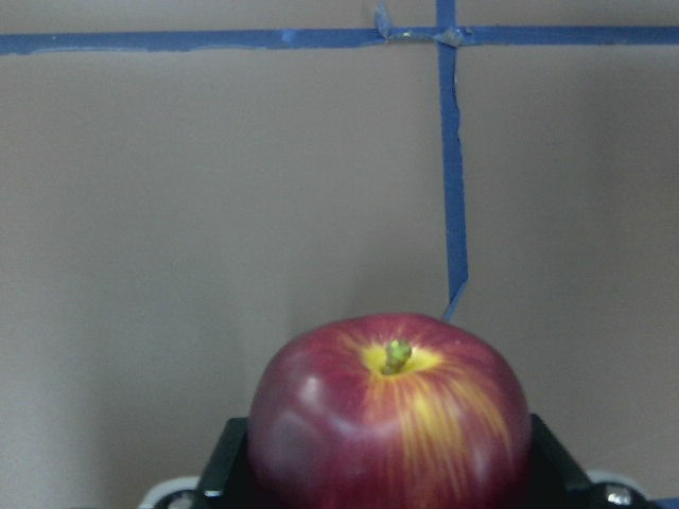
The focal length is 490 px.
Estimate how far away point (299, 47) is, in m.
0.240
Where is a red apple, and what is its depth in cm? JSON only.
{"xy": [389, 425], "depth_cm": 13.4}
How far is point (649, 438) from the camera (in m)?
0.243
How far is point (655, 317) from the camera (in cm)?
24.7
